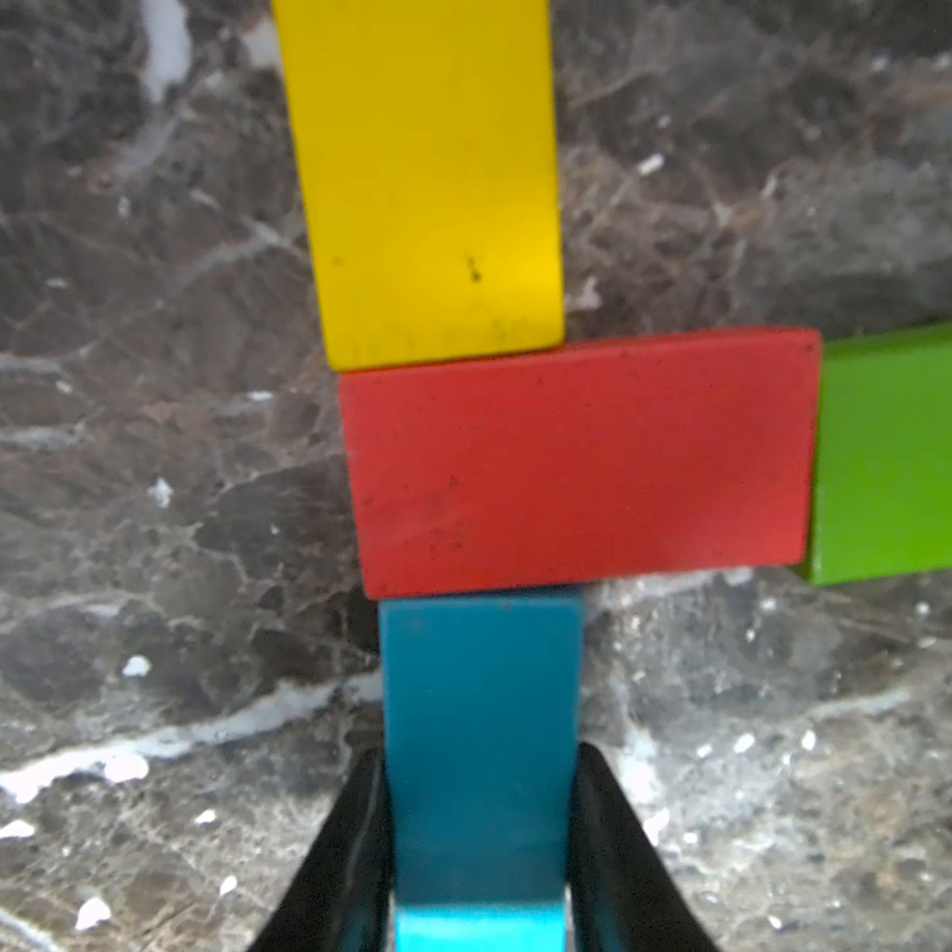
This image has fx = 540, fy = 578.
The gap between the jaw tips and the blue block seen at (481, 689) is about 28 millimeters.
The gripper is lined up with the red block seen at (579, 462) once it moves 14 millimeters to the right and 58 millimeters up.
